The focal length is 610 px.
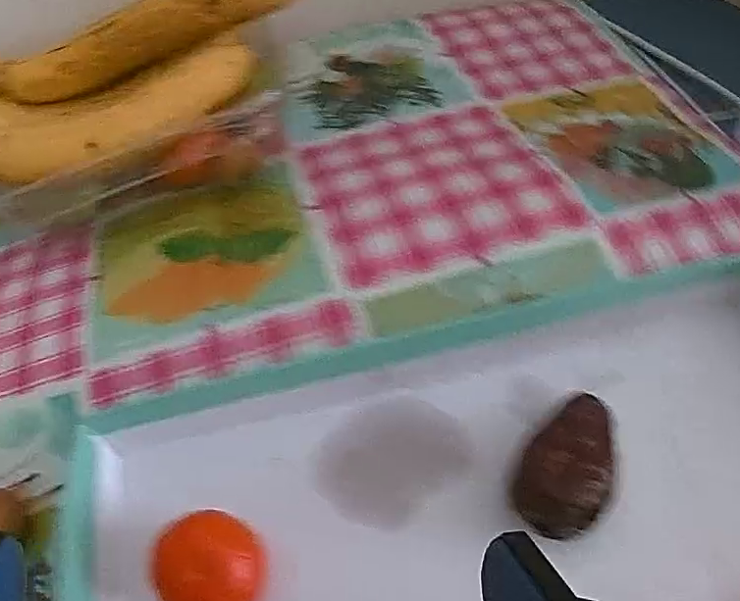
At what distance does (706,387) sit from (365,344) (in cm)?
14.6

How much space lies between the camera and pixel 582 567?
0.614 ft

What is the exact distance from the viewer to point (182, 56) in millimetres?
302

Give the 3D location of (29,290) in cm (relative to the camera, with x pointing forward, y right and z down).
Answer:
(29.3, -18.5, -0.9)

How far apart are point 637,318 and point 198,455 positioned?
19.0 cm

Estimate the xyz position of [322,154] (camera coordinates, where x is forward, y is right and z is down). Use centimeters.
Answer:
(33.7, -2.5, -8.4)

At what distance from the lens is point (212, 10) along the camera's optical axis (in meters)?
0.29

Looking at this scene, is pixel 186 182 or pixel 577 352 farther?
pixel 186 182

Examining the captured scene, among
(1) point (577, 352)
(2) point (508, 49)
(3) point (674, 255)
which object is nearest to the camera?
(1) point (577, 352)

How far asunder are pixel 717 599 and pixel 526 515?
0.285 ft

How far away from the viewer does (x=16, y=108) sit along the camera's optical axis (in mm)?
284

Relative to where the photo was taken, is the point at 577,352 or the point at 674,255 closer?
the point at 577,352

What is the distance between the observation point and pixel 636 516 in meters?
0.20

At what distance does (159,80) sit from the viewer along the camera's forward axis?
0.28 meters

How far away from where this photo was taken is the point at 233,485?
0.22m

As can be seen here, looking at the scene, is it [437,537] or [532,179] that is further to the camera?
[532,179]

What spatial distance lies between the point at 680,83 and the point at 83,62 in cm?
37.9

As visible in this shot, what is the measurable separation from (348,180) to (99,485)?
19.5 cm

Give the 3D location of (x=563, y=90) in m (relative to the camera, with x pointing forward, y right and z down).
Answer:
(0.360, 0.129, -0.136)

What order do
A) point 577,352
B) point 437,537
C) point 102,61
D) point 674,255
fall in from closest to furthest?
point 437,537 < point 577,352 < point 674,255 < point 102,61

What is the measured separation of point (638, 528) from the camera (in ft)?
0.63

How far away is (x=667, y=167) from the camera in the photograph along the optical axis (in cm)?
29.8

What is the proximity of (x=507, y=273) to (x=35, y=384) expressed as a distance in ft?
0.73
